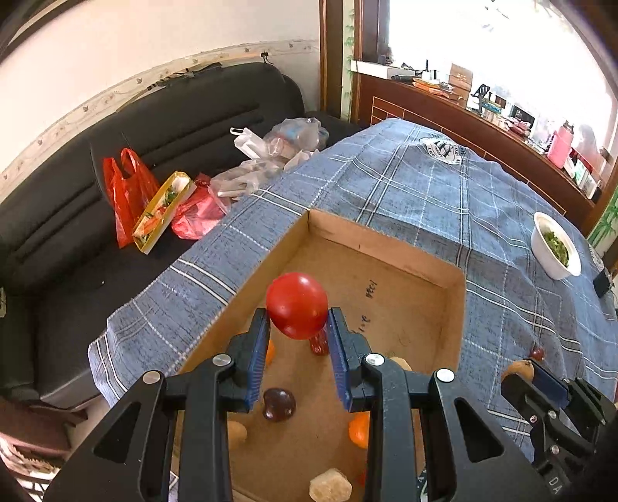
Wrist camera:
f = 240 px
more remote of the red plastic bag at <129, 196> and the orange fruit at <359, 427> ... red plastic bag
